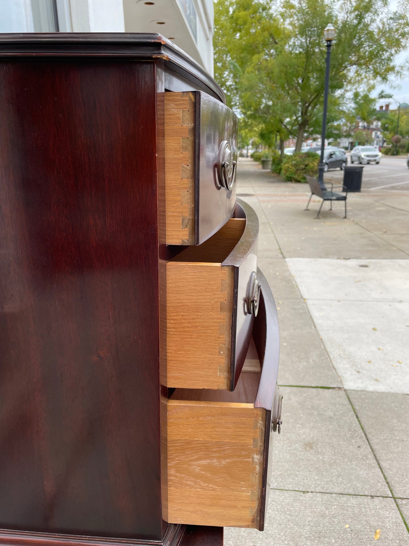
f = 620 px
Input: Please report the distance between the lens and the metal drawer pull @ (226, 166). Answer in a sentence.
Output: The metal drawer pull @ (226, 166) lies at roughly 0.806 metres from the camera.
